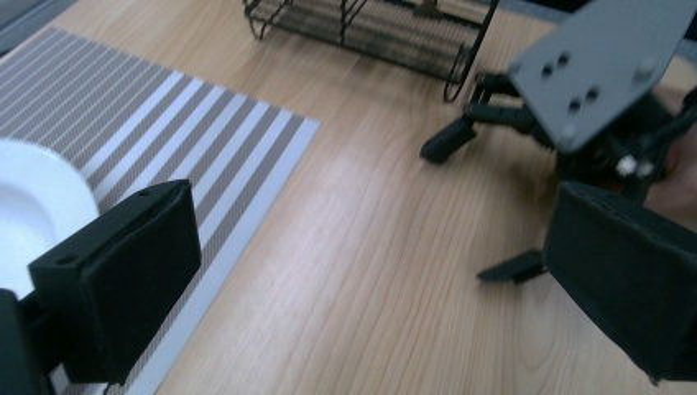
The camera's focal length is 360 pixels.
What distance separates the plate seen at [32, 214] from the camera? Answer: The camera is 23.8 centimeters from the plate seen at [32, 214].
In this picture, how far from the camera is the striped placemat seen at [165, 140]? Answer: I'd say 28.7 centimeters.
How much distance separates the camera from the basket seen at [370, 32]? Answer: Estimated at 34.6 centimeters.
Looking at this photo, is the point at [275, 50] or the point at [148, 147] farther from where the picture was taken? Answer: Probably the point at [275, 50].
What distance is the point at [536, 208] from the camera at? Answer: I'd estimate 26.2 centimeters.
Is the point at [50, 79] or is the point at [362, 173] the farther one from the camera? Answer: The point at [50, 79], it's more distant.
The point at [224, 33] is how far from the camera? Answer: Roughly 34.8 centimeters.
Estimate, in the real 3D scene, the distance from the plate seen at [32, 214] to the basket seen at [370, 32]. Answer: That's roughly 31.0 centimeters.
